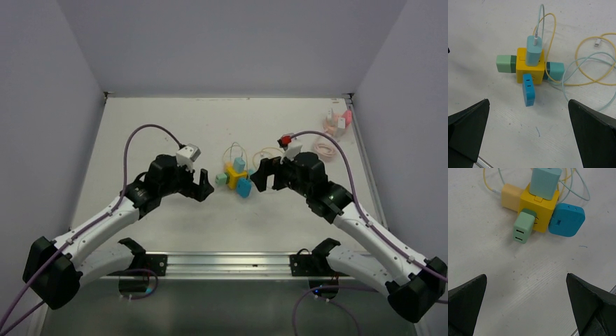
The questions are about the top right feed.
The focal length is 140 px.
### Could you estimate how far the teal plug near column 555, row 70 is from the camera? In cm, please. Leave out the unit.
29.7

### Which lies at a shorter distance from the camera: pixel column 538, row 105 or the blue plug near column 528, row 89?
blue plug near column 528, row 89

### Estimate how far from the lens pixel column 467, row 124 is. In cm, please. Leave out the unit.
9.7

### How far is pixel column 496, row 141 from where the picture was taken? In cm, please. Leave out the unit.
34.8

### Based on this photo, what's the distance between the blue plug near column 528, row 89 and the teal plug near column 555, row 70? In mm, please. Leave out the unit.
79

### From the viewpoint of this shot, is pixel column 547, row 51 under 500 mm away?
Yes

